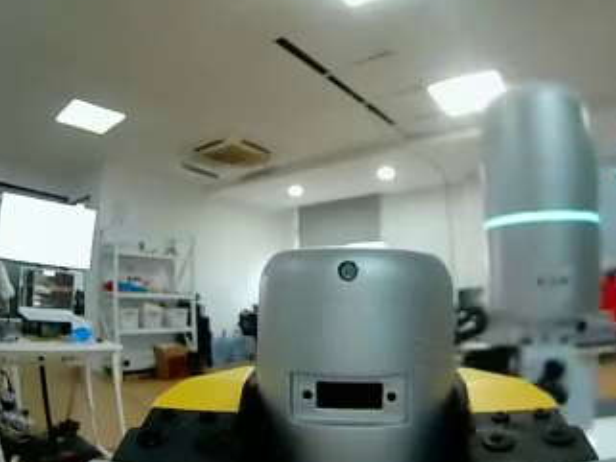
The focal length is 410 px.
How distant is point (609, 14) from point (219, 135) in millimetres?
3665

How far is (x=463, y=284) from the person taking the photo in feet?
15.457

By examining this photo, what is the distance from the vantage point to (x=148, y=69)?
2784mm

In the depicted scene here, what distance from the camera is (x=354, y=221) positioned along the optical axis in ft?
18.656

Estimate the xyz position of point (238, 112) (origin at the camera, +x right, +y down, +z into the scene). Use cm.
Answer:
(-64.8, -106.9, 356.7)

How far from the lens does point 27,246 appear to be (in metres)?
1.836

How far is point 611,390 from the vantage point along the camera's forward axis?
234.7cm

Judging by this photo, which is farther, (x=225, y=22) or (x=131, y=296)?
(x=131, y=296)

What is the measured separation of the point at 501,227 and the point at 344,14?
240.1 centimetres

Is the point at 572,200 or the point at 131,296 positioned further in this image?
the point at 131,296

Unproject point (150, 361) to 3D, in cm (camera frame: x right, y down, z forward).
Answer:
(-190.4, 156.5, 444.6)

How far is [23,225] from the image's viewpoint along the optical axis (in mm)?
1823

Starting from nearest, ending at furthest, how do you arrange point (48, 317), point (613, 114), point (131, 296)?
point (48, 317) < point (613, 114) < point (131, 296)

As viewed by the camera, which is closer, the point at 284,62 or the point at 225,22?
the point at 225,22

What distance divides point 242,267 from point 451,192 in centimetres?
305.6

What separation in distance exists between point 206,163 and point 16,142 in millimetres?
2440

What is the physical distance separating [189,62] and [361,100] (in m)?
1.517

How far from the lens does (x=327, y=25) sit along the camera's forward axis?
2.386 meters

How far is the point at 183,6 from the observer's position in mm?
2125

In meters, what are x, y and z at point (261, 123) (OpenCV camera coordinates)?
(-0.461, -1.031, 3.836)

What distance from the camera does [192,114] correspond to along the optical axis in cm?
356.6

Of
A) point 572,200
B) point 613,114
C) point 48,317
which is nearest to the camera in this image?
point 572,200

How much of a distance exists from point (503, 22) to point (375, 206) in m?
3.531
